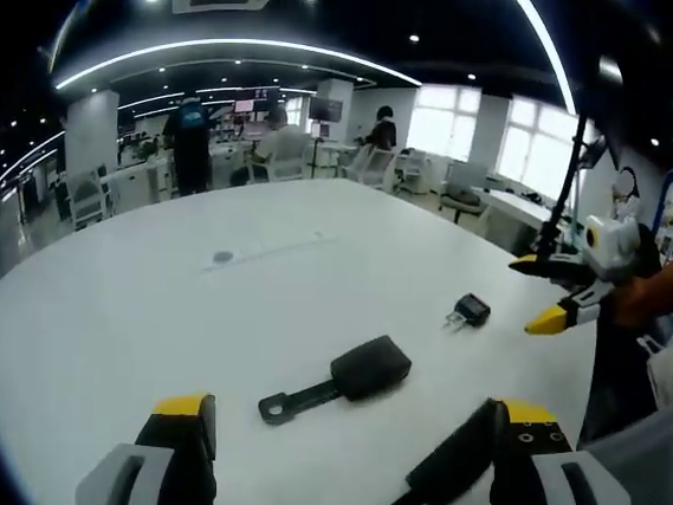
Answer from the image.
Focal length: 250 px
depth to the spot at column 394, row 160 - 9.5 feet.
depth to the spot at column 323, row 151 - 11.7 feet.
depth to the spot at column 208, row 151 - 7.5 feet.
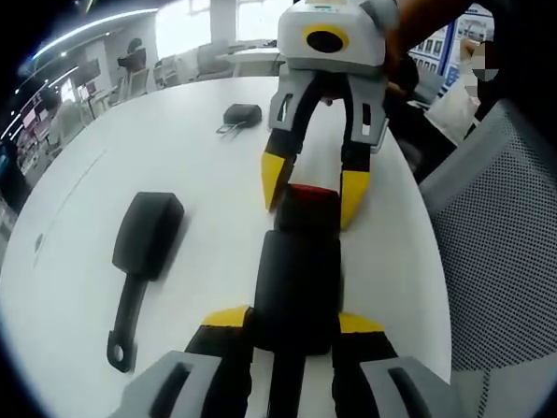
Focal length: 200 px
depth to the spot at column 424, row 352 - 0.3 feet.
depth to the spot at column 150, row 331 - 0.3 feet.
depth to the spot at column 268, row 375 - 0.3 feet.
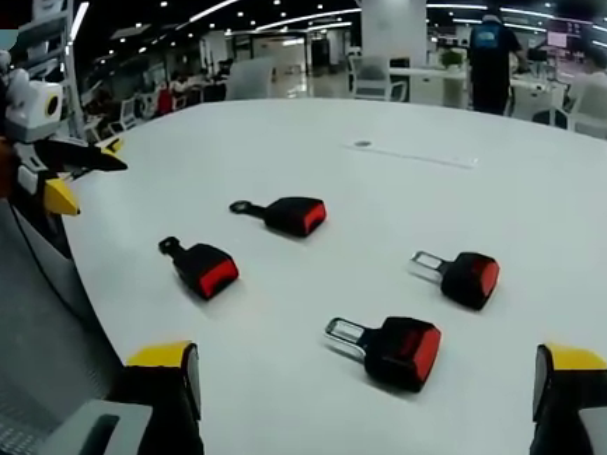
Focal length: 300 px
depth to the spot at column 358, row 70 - 10.3 feet.
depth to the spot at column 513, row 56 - 6.5 feet.
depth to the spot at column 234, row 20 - 18.7 feet.
